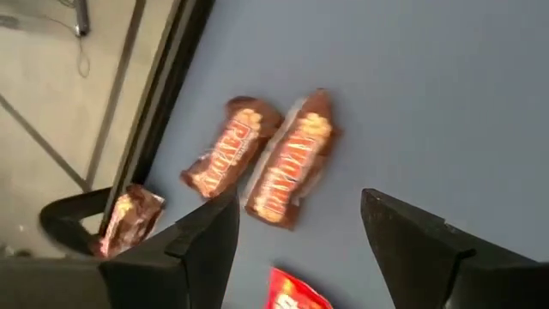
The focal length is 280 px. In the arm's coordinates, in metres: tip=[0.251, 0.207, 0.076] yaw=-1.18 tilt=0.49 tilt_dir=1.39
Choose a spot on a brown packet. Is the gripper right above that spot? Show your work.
Brown packet: pixel (254, 119)
Going straight down, the gripper lands at: (342, 176)
Offset right in the image ≈ -0.055 m
Offset up in the image ≈ 0.037 m
Image right, in the arm's axes = (cos(yaw), sin(yaw)) = (cos(-1.18), sin(-1.18)) = (0.381, -0.925)
Image up, in the arm's axes = (-sin(yaw), cos(yaw)) = (0.925, 0.381)
Move = offset right × image right + offset up × image up = -0.055 × (0.381, -0.925) + 0.037 × (0.925, 0.381) = (0.013, 0.065) m
New position = tip + move = (0.251, 0.207) + (0.013, 0.065) = (0.264, 0.272) m
Distance to move = √(0.013² + 0.065²) = 0.066 m
Lined up (within 0.02 m)? 0.066 ≥ 0.02, so no
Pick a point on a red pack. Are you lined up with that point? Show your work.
Red pack: pixel (292, 295)
Going straight down, the gripper lands at: (342, 176)
Offset right in the image ≈ -0.033 m
Offset up in the image ≈ -0.089 m
Image right, in the arm's axes = (cos(yaw), sin(yaw)) = (cos(-1.18), sin(-1.18)) = (0.381, -0.925)
Image up, in the arm's axes = (-sin(yaw), cos(yaw)) = (0.925, 0.381)
Move = offset right × image right + offset up × image up = -0.033 × (0.381, -0.925) + (-0.089) × (0.925, 0.381) = (-0.095, -0.003) m
New position = tip + move = (0.251, 0.207) + (-0.095, -0.003) = (0.156, 0.204) m
Distance to move = √((-0.095)² + (-0.003)²) = 0.095 m
Lined up (within 0.02 m)? 0.095 ≥ 0.02, so no
